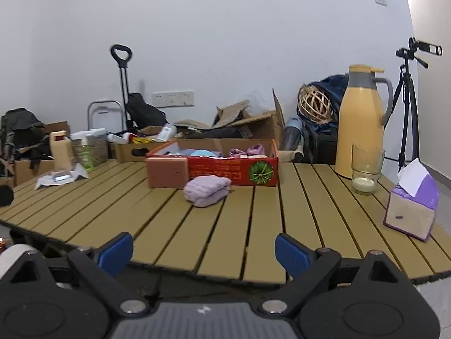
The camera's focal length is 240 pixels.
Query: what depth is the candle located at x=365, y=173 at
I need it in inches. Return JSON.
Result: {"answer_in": 18.2}
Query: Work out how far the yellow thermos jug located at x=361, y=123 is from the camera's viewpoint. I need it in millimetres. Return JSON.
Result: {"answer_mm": 502}
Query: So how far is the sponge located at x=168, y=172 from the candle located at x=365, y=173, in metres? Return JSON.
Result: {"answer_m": 0.458}
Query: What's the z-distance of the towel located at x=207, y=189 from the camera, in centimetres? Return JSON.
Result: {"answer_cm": 46.6}
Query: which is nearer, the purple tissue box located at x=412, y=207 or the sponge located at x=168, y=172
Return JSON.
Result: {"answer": "purple tissue box"}
